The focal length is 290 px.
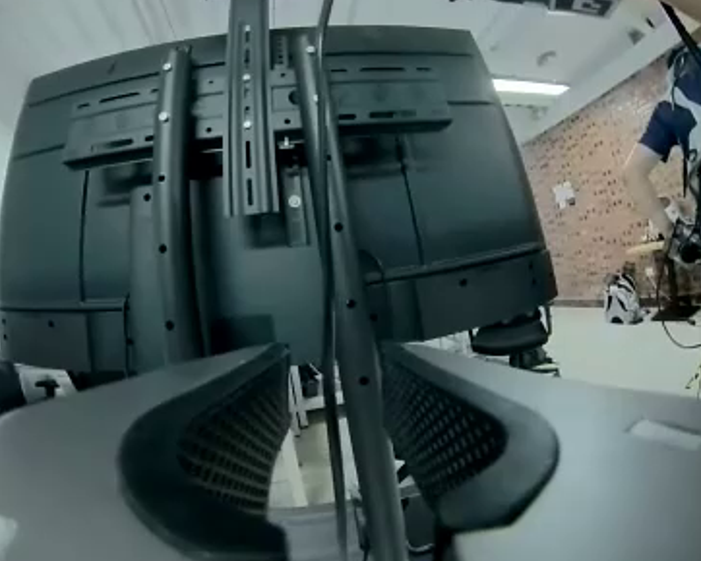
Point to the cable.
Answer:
(330, 374)

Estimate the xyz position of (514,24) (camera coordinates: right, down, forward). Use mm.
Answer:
(1467, -2085, 1686)

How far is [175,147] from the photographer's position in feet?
1.027

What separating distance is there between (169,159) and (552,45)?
3.486 m

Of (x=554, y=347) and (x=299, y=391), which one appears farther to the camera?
(x=554, y=347)

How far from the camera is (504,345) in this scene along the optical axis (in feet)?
5.991

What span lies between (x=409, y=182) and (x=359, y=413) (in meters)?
0.366

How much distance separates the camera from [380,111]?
1.287 feet

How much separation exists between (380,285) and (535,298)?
289mm

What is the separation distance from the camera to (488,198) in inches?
19.97

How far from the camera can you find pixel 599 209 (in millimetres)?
2883

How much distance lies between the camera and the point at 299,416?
216.1 cm

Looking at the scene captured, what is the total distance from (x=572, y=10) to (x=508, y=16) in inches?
104.14

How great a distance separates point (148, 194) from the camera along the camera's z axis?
0.399m

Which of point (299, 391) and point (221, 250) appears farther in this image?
point (299, 391)

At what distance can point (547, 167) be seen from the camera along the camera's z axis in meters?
3.421

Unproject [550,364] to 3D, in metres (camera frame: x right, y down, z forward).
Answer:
(1.579, 0.740, 2.147)

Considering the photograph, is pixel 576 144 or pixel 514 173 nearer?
pixel 514 173
